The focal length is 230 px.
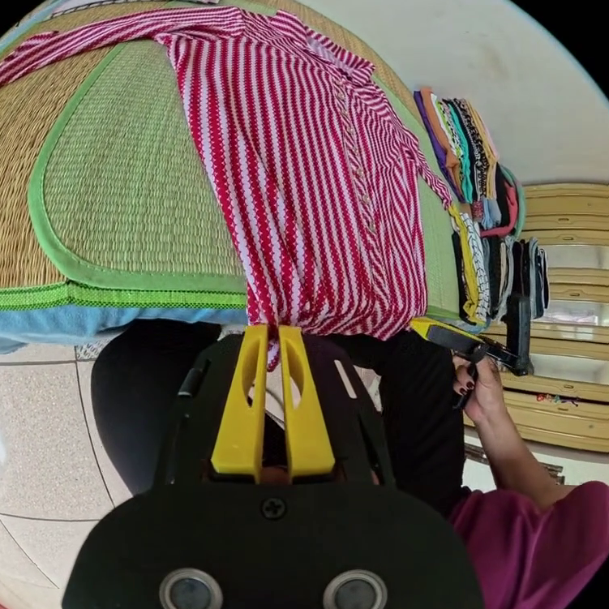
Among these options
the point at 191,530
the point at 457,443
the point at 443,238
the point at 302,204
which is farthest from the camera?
the point at 443,238

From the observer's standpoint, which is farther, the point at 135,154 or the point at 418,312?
the point at 418,312

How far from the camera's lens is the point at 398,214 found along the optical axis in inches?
21.52

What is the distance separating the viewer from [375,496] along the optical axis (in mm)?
45

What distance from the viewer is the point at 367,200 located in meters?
0.459

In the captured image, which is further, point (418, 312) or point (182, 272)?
point (418, 312)

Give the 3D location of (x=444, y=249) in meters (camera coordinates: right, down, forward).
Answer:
(0.596, -0.246, 0.874)

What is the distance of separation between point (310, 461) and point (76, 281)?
23.8cm

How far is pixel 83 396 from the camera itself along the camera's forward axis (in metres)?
0.573

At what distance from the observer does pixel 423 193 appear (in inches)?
30.51

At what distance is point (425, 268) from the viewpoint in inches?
24.05

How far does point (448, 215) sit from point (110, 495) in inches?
84.63

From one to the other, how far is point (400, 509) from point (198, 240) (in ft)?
0.869

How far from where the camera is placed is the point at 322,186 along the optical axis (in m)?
0.373

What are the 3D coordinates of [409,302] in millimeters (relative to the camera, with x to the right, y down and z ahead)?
(242, -9, 505)

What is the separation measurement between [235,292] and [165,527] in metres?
0.242

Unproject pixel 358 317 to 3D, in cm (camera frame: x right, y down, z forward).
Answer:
(9.7, 2.2, 40.2)

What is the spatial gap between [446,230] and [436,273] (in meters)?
0.333

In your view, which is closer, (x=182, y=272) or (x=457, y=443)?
(x=182, y=272)

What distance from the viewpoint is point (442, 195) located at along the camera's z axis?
87.6 centimetres

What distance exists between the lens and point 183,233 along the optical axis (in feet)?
0.716

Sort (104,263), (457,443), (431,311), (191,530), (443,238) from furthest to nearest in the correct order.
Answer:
(443,238)
(431,311)
(457,443)
(104,263)
(191,530)

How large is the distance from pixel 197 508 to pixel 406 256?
584mm
